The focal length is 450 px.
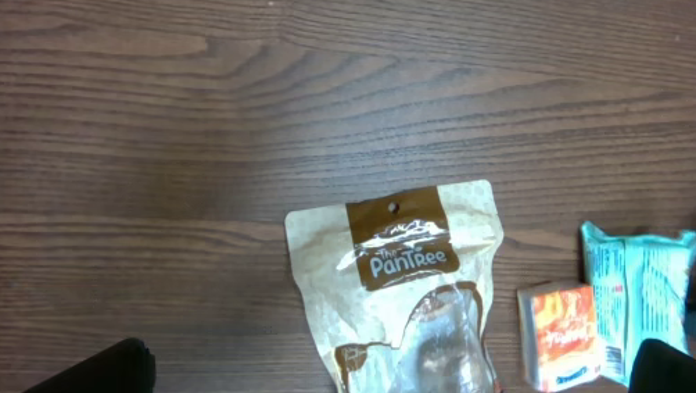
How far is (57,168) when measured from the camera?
0.996 feet

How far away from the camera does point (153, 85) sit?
30.9cm

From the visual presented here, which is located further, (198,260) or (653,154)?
(653,154)

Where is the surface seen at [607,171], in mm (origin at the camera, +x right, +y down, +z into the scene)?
(210, -20, 347)

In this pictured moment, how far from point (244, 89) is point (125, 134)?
82 millimetres

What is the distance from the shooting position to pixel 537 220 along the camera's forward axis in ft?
1.118

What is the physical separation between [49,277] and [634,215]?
432mm

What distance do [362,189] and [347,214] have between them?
0.022 meters

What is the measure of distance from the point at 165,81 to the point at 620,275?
0.355 meters

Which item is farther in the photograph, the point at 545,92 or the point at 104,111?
the point at 545,92

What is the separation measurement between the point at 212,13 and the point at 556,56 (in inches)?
10.02

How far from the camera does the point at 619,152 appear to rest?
34.8 centimetres

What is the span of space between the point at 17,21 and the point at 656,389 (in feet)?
1.223

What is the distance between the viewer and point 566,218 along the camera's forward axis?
0.344 metres

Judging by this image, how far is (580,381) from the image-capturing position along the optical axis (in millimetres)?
322

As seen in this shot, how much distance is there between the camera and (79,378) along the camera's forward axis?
77 mm

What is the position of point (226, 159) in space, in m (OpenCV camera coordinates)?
(-0.082, -0.025, 0.315)

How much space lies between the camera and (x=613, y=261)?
0.325 metres

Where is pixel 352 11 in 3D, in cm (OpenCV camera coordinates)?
(0.4, -13.0, 32.2)

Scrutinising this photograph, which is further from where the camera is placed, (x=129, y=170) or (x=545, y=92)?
(x=545, y=92)

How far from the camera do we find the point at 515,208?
338mm
